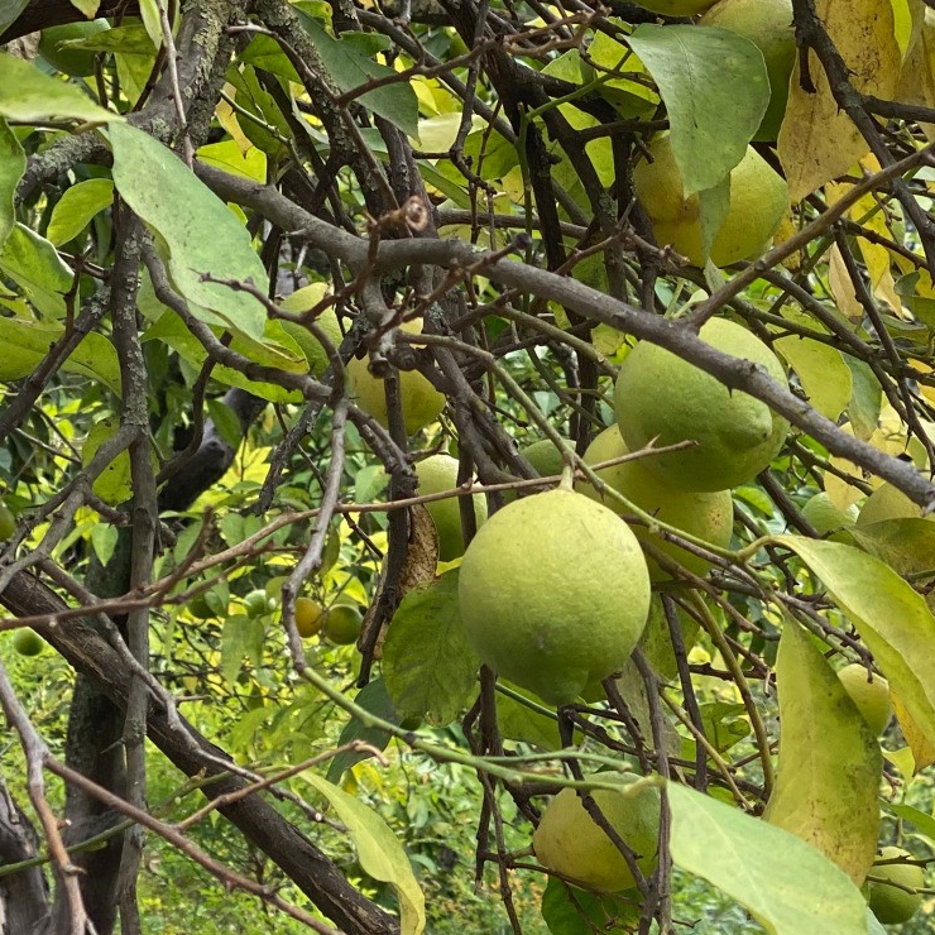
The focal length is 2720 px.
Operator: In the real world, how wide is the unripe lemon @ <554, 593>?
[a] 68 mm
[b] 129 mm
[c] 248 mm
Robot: a
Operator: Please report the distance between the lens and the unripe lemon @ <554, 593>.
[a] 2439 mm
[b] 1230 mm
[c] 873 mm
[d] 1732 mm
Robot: c
